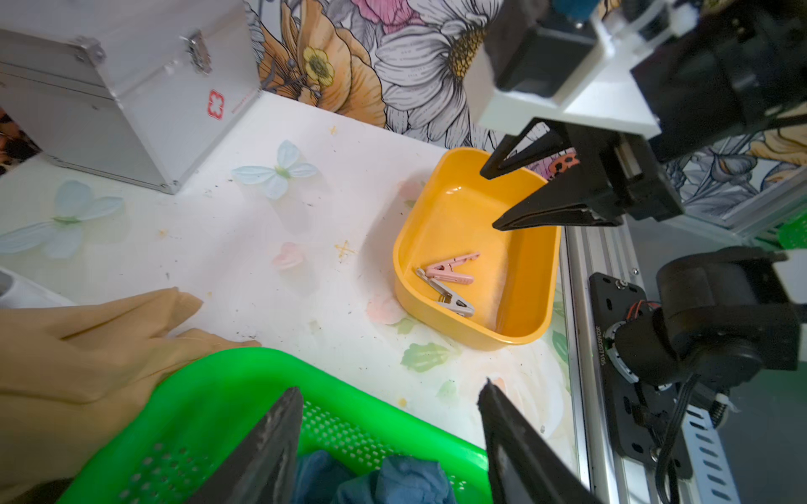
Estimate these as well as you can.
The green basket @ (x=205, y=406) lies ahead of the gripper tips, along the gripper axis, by 5.6 centimetres.
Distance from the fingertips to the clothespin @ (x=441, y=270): 25.8 centimetres.
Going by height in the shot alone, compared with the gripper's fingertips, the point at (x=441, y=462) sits lower.
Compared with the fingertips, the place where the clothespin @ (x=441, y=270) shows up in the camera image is higher.
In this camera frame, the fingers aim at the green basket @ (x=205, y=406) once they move down.
